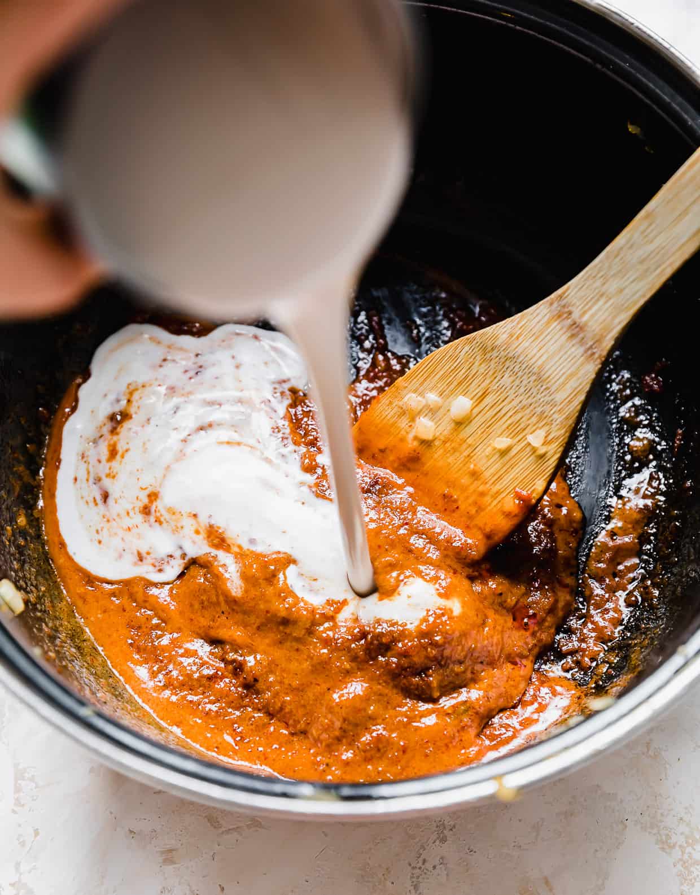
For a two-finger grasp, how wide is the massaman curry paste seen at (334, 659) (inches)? 5.8
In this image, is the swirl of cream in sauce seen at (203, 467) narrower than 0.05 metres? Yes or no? no
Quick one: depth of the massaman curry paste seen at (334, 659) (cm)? 33.6
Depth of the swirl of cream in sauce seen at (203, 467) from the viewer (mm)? 370
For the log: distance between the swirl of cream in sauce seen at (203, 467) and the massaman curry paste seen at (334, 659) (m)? 0.075
